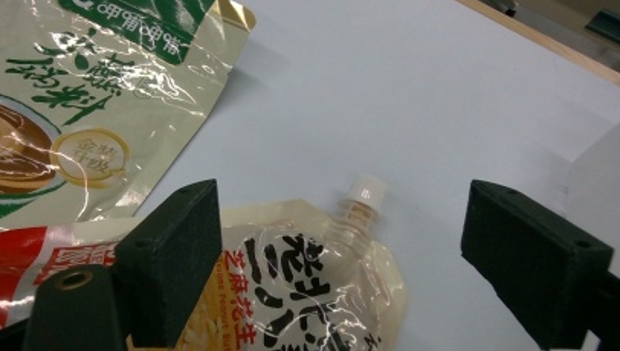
(1) What's the camera depth reading for the white screw spout @ (368, 191)?
Solution: About 183 millimetres.
(2) What's the camera depth reading for the spot at (594, 240)?
Solution: About 67 millimetres.
(3) What's the camera depth reading for the pouch @ (312, 292)?
Solution: About 145 millimetres.
